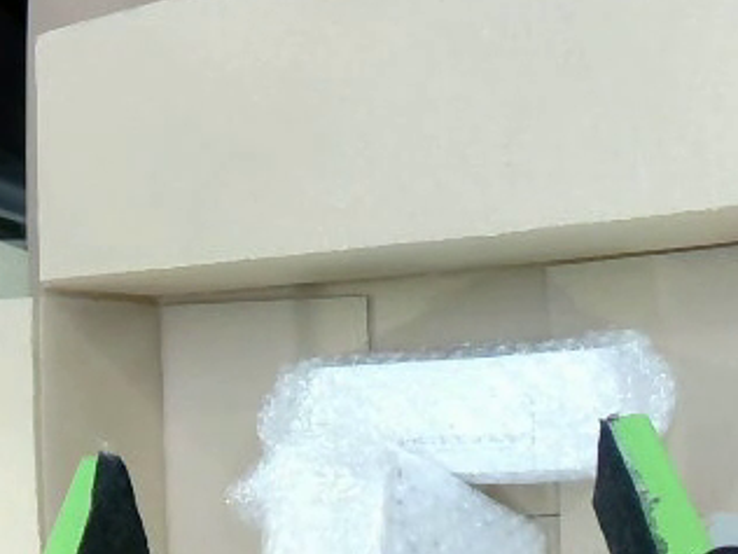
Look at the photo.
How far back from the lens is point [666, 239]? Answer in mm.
Approx. 353 millimeters.
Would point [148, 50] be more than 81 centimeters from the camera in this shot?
No.
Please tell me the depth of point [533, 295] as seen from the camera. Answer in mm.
Approx. 405 millimeters.
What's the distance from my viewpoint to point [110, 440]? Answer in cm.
Approx. 42.1 centimeters.
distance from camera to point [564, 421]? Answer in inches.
Approx. 12.7 inches.
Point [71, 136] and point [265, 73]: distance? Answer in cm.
Approx. 10.1 centimeters.
